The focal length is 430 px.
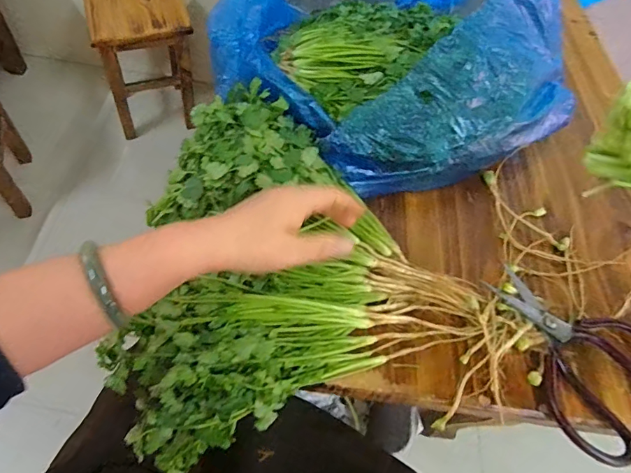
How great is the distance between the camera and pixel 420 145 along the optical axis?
500 millimetres

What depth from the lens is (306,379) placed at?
1.313 ft

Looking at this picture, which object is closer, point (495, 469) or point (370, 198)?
point (370, 198)

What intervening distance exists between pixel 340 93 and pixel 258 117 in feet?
0.38

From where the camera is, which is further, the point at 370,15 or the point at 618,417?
the point at 370,15

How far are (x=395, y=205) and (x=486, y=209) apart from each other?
10.8cm

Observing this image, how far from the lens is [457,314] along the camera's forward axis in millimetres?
462

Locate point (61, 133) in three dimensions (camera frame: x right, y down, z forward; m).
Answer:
(-0.934, -0.377, 1.436)

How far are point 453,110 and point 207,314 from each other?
1.121 feet

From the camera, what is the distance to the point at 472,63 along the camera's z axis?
0.49 metres

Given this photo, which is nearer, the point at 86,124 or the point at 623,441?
the point at 623,441

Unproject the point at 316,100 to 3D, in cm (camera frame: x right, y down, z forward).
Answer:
(-0.1, -17.0, 52.8)

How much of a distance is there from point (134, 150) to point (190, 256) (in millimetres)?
1292

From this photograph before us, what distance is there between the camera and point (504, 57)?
50.3 centimetres

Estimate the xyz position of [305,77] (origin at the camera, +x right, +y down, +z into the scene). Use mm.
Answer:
(-15, -212, 562)

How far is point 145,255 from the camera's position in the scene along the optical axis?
0.31 meters

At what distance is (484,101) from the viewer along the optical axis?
499 mm

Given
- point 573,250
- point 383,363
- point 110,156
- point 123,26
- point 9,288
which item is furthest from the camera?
point 110,156

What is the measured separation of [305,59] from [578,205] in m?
0.39

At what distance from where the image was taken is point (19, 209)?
115.2cm

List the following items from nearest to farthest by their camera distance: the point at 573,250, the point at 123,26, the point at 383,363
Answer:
1. the point at 383,363
2. the point at 573,250
3. the point at 123,26

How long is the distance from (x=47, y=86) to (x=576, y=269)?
1.74m

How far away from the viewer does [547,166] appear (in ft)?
2.00
